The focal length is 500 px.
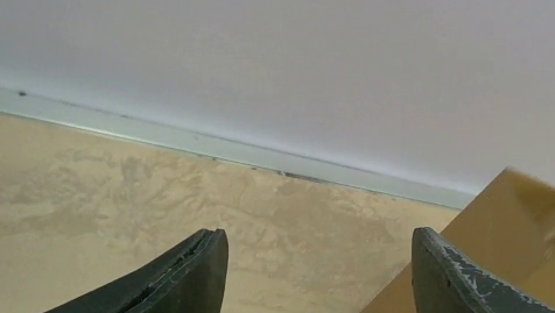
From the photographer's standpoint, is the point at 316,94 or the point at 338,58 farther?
the point at 316,94

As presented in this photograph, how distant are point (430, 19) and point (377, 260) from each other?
0.205m

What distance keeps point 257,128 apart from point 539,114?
0.257 m

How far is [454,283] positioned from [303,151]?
0.387 meters

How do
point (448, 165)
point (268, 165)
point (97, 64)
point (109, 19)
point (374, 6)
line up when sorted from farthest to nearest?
point (448, 165) > point (268, 165) > point (97, 64) > point (109, 19) > point (374, 6)

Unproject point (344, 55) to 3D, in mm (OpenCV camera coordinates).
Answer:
(53, -79, 388)

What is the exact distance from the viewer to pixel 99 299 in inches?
3.71

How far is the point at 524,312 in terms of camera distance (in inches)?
3.14

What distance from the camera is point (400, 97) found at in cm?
42.3

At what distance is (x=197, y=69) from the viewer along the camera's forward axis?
0.410 metres

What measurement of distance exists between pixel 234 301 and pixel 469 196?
29.0 cm

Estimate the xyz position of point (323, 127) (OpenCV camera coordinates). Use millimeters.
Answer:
(43, -27, 457)

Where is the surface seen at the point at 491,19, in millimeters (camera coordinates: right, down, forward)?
(158, -102, 352)

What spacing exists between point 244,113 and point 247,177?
57 mm

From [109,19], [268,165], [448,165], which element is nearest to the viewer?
[109,19]

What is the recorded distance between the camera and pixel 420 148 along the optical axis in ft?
1.561

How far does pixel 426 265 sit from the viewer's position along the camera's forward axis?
12.2cm

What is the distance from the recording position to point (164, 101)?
440mm

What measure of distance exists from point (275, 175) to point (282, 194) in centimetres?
2.0

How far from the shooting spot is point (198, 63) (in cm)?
40.5

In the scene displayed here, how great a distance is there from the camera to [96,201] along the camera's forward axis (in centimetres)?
38.0

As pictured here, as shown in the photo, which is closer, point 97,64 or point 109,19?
point 109,19
